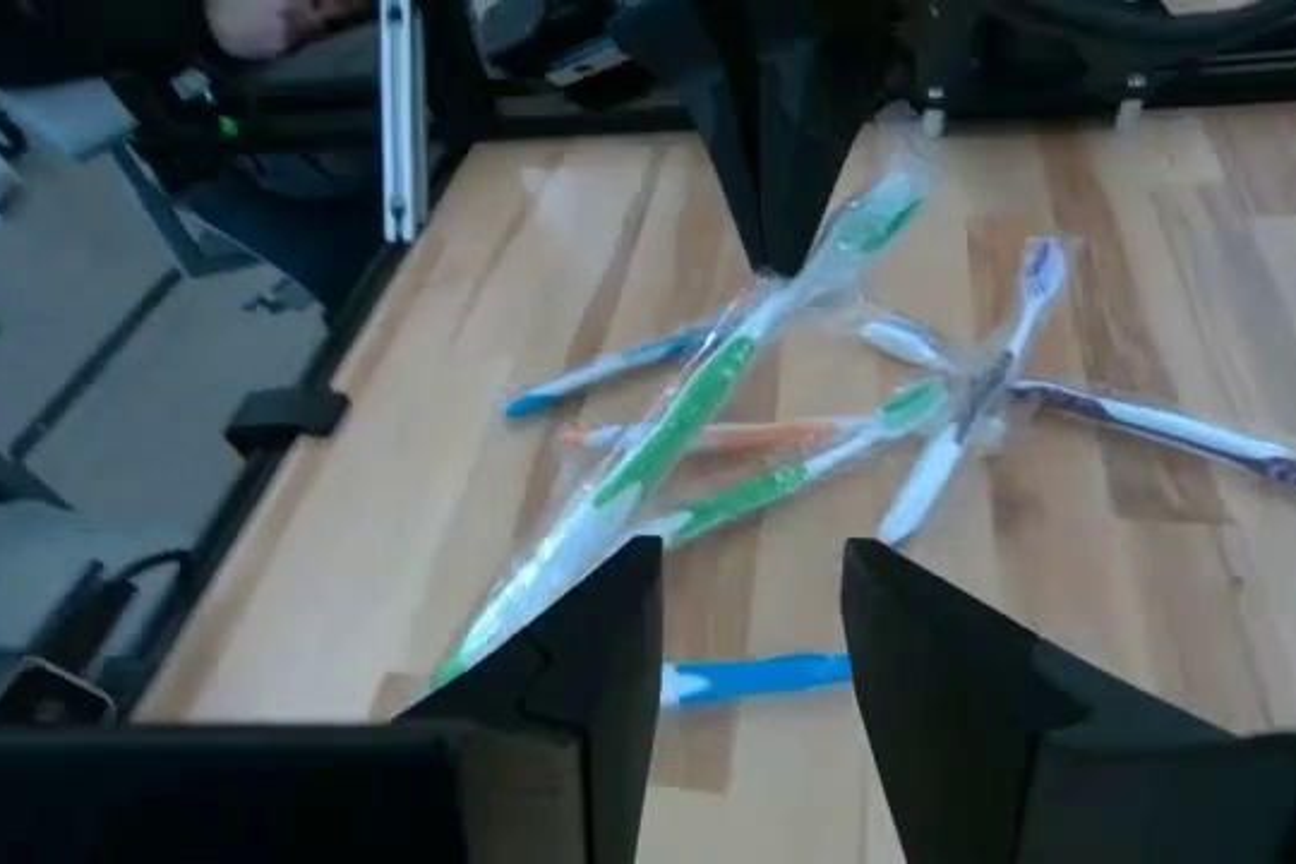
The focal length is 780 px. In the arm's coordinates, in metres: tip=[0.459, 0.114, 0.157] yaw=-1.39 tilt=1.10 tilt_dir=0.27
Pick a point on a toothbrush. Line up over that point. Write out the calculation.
Toothbrush: pixel (1045, 277)
Going straight down, the gripper lands: below the picture
Offset right in the picture ≈ 0.142 m
Offset up in the picture ≈ 0.249 m
Picture right, in the arm's axes = (cos(yaw), sin(yaw)) = (cos(-1.39), sin(-1.39)) = (0.180, -0.984)
Picture up, in the arm's axes = (-sin(yaw), cos(yaw)) = (0.984, 0.180)
Move = offset right × picture right + offset up × picture up = 0.142 × (0.180, -0.984) + 0.249 × (0.984, 0.180) = (0.271, -0.095) m
New position = tip + move = (0.459, 0.114) + (0.271, -0.095) = (0.730, 0.019) m
Length of the move = √(0.271² + (-0.095)²) = 0.287 m
Lined up to begin with (within 0.02 m)? 0.287 ≥ 0.02, so no
